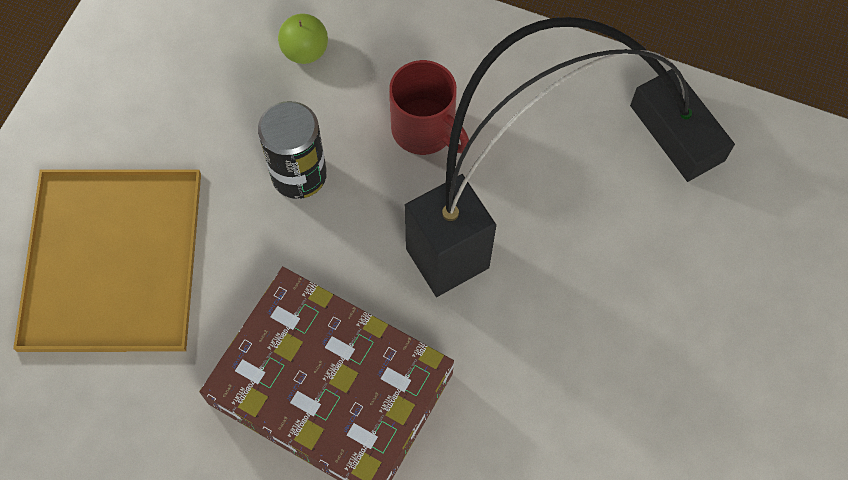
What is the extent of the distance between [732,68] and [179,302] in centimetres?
140.1

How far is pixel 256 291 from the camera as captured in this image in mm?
1231

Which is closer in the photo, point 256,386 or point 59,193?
point 256,386

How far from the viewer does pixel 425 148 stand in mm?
1283

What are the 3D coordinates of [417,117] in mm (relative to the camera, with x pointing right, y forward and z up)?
(-7, 1217, 137)

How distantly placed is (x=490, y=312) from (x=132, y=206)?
435 millimetres

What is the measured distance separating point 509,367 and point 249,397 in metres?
0.29

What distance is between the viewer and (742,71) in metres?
2.21

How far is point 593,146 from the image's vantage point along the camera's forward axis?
130.4cm

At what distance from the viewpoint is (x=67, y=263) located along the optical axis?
124.0cm

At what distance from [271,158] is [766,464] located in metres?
0.63

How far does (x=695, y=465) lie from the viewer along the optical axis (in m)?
1.16

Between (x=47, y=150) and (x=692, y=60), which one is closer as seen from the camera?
(x=47, y=150)

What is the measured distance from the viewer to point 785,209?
1273 millimetres

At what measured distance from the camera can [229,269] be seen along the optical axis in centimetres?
124.1

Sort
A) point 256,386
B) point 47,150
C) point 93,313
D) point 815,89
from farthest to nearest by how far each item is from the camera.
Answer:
1. point 815,89
2. point 47,150
3. point 93,313
4. point 256,386

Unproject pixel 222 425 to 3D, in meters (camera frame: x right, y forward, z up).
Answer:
(-0.218, 1.172, -0.200)
